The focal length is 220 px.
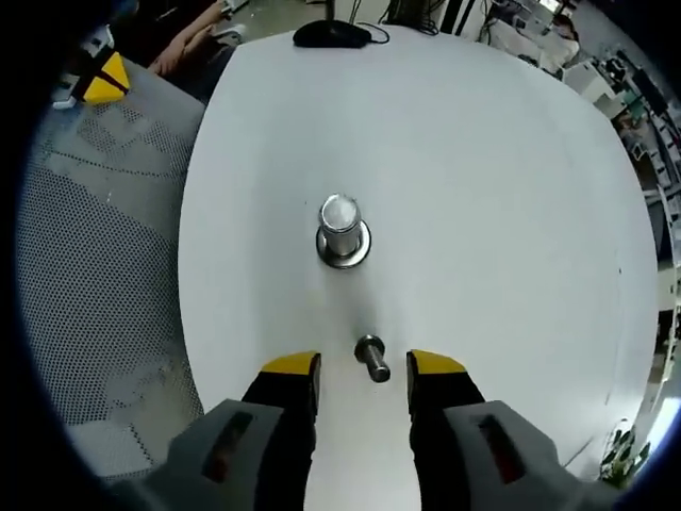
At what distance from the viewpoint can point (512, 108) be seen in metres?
0.205

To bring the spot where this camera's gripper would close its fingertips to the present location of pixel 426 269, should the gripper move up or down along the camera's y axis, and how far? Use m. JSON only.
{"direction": "up", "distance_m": 0.044}

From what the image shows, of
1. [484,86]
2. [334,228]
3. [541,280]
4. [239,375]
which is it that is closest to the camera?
[334,228]

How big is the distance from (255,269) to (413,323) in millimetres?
124

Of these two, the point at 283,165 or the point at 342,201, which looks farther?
the point at 283,165

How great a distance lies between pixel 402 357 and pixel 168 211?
0.263 metres

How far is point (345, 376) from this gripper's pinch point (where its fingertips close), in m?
0.042

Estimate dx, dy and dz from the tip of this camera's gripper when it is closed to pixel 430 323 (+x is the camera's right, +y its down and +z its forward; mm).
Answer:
(45, -5, 28)

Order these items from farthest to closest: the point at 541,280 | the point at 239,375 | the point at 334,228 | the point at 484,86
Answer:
the point at 484,86, the point at 541,280, the point at 239,375, the point at 334,228

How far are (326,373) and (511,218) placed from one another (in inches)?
8.22

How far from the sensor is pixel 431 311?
6.18 inches

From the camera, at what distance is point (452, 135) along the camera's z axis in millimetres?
186

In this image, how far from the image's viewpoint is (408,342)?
153mm

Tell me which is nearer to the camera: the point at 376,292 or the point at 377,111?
the point at 376,292

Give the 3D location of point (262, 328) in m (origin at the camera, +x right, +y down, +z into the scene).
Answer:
(-0.069, 0.054, 0.151)

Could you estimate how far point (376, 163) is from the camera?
17.6cm

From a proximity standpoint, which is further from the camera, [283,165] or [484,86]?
[484,86]

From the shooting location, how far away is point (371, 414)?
142 millimetres

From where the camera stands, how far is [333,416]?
14.1cm

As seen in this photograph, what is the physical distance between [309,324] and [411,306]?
7.5cm

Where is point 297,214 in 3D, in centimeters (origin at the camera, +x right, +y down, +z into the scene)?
(-4.4, -3.1, 16.6)

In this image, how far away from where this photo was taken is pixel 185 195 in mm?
168

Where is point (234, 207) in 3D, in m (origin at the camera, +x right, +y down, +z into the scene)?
(-0.101, -0.040, 0.167)

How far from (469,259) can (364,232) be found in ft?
0.295

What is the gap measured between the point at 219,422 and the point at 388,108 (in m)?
0.257

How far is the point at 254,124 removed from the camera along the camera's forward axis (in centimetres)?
18.3

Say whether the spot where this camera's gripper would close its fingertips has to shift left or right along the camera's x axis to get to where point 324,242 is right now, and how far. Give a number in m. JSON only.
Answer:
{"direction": "left", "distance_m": 0.032}
